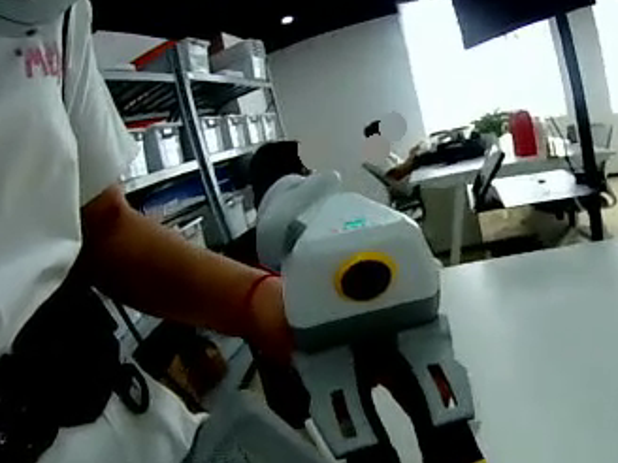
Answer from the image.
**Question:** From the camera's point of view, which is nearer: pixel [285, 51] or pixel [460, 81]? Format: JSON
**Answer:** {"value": "pixel [460, 81]"}

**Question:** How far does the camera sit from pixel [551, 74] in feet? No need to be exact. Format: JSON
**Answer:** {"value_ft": 12}

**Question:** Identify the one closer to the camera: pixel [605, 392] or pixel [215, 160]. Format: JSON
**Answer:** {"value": "pixel [605, 392]"}

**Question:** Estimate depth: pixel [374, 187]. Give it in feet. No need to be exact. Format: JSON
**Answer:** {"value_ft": 15}

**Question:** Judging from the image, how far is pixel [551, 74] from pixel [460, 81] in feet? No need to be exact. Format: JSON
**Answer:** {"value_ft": 3}

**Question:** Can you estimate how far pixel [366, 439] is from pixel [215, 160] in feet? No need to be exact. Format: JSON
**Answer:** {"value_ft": 8}

